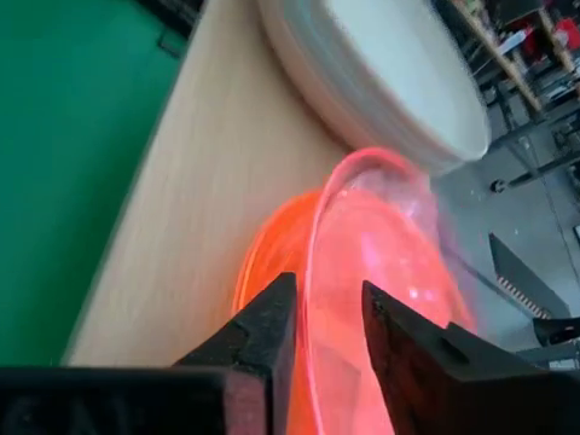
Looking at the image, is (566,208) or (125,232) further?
(566,208)

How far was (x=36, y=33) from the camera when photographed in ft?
0.952

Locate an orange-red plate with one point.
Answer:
(265, 261)

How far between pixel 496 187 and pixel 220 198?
3673 millimetres

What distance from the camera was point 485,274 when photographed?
2.580 metres

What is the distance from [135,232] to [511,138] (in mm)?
3390

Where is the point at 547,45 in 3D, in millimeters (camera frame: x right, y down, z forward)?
(2002, -1337, 3059)

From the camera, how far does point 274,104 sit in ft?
0.672

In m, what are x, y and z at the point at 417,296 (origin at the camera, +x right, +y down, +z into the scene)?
(0.062, 0.039, 0.192)

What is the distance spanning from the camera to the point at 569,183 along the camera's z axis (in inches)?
166.31

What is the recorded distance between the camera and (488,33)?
2.545 metres

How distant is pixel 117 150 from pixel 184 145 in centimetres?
16.8

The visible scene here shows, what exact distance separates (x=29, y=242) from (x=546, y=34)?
3.738m

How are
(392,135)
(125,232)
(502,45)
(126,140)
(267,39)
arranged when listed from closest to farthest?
1. (125,232)
2. (392,135)
3. (267,39)
4. (126,140)
5. (502,45)

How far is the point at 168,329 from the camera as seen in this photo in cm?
12.1

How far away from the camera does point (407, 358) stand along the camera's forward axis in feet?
0.242

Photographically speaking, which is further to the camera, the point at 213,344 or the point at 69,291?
the point at 69,291

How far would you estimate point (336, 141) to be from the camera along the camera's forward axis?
230 millimetres
